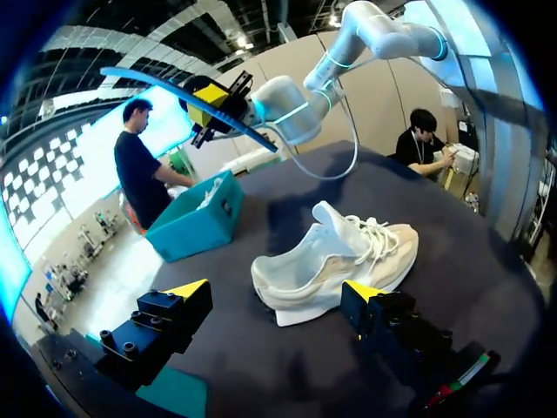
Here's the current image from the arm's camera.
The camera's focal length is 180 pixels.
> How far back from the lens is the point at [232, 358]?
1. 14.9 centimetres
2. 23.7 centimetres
2. 23.7 centimetres
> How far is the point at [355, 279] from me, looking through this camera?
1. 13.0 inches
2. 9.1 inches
2. 9.1 inches
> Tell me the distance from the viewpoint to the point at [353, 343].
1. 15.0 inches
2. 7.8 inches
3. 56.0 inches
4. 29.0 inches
2. 7.8 inches
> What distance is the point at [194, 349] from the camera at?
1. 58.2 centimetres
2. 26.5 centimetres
2. 26.5 centimetres
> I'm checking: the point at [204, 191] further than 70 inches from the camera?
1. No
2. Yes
1. No
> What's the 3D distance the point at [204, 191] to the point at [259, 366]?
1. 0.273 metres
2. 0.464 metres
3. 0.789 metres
3. 0.789 metres
